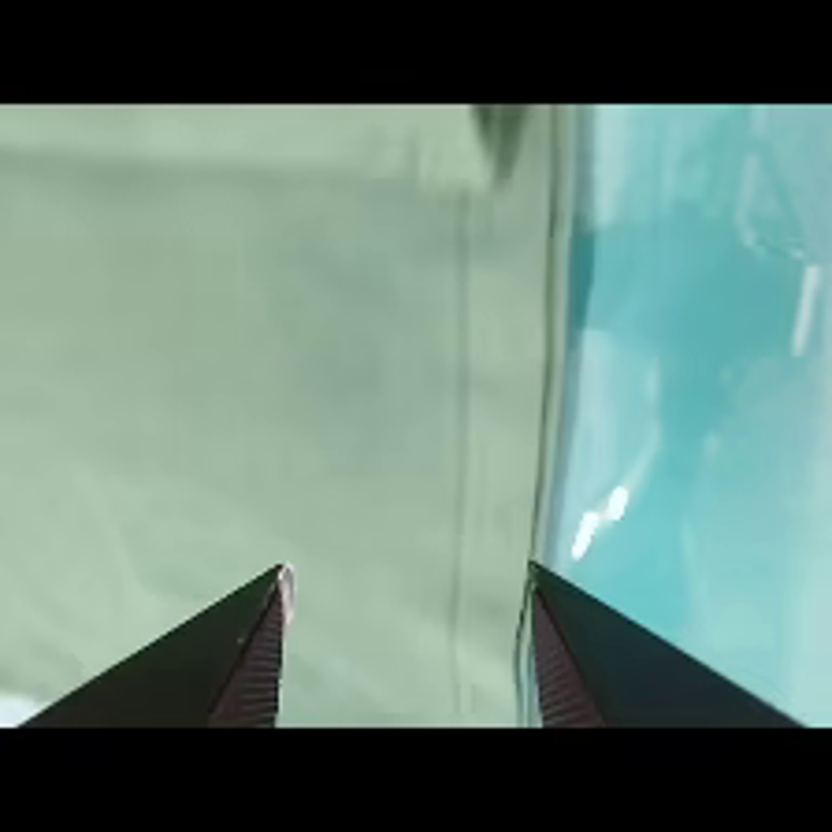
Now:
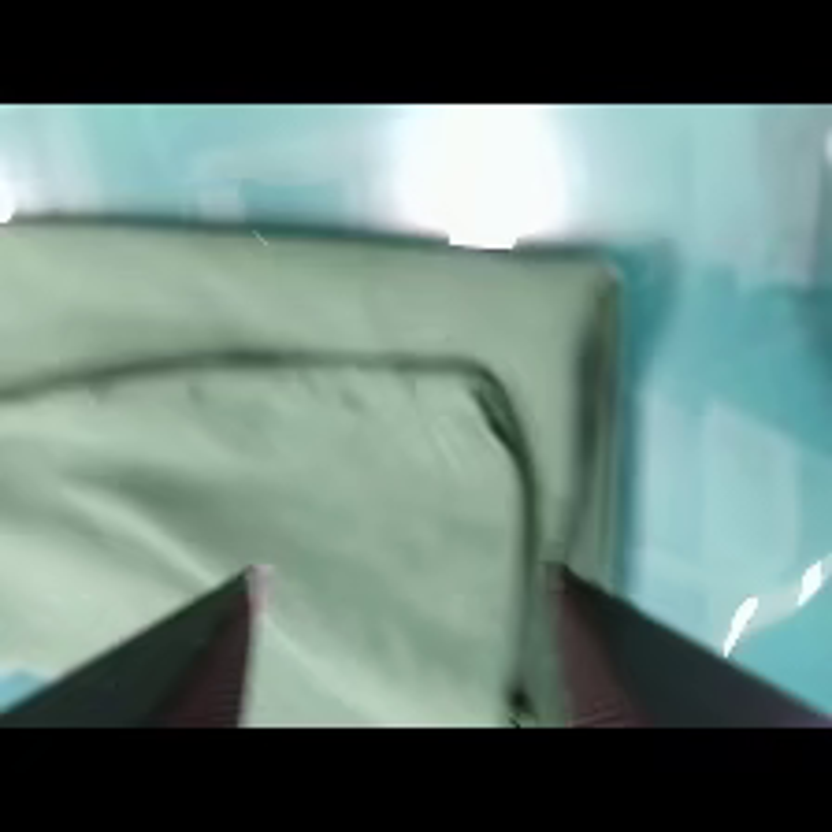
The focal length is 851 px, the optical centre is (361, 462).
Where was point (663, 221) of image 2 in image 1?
out of view
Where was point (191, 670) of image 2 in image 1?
on the gripper
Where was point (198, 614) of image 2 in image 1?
on the gripper
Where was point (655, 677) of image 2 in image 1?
on the gripper
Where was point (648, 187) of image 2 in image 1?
out of view
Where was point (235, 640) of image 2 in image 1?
on the gripper
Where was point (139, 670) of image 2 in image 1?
on the gripper
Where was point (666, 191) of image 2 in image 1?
out of view
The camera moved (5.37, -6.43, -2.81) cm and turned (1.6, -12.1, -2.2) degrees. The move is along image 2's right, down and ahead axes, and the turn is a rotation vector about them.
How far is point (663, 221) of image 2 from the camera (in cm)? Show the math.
In image 1: out of view, so can't triangulate
Depth by eye ≈ 21.9 cm
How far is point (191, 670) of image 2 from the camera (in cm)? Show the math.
In image 1: it moves with the camera, so can't triangulate
Depth by eye ≈ 15.3 cm
